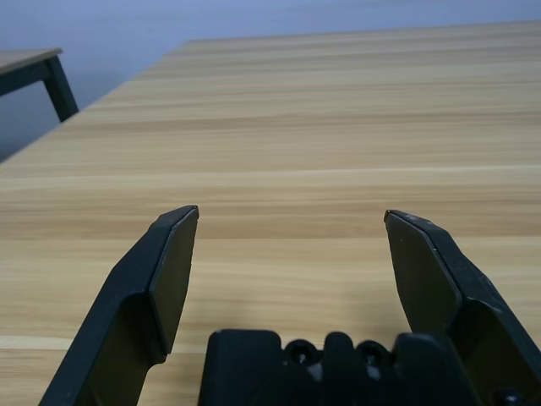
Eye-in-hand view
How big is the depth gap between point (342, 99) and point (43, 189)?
16.1 centimetres
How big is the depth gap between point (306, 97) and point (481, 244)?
27.5 centimetres
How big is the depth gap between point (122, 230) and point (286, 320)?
7.1 centimetres
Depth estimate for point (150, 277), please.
7.9 centimetres
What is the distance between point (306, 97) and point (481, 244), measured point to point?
33.6 centimetres
